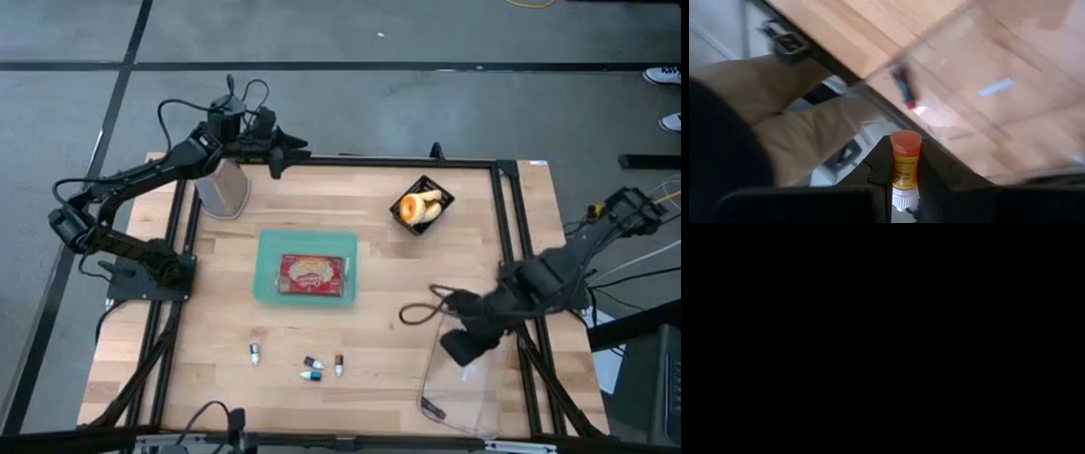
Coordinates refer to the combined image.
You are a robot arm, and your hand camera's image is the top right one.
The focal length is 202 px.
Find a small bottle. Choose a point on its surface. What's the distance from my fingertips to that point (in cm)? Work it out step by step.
Where the fingertips would meet: pixel (905, 144), depth ≈ 10.9 cm
Small bottle: pixel (904, 168), depth ≈ 9.0 cm
Ahead = object depth - fingertip depth = 9.0 - 10.9 = -1.9 cm
Right of the fingertips ≈ -0.2 cm
Down from the fingertips ≈ 0.8 cm
Total distance = √(ahead² + right² + down²) = √((-1.9)² + (-0.2)² + 0.8²) = 2.1 cm
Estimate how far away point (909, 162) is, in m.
0.089
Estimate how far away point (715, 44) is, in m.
1.978
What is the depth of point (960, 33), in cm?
23.1
